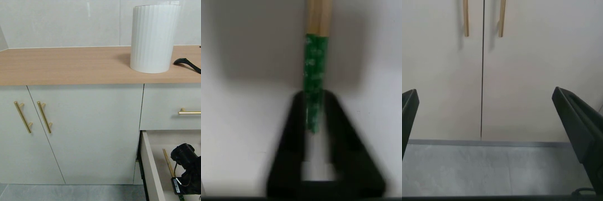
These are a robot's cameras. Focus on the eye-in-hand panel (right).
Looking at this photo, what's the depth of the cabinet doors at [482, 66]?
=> 50.4 centimeters
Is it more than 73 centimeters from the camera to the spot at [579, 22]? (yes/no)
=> no
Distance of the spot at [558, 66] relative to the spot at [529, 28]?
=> 14.6 centimeters
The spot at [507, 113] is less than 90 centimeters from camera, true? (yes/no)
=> yes
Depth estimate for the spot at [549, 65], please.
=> 53.1 centimeters
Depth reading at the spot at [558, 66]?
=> 53.5 centimeters
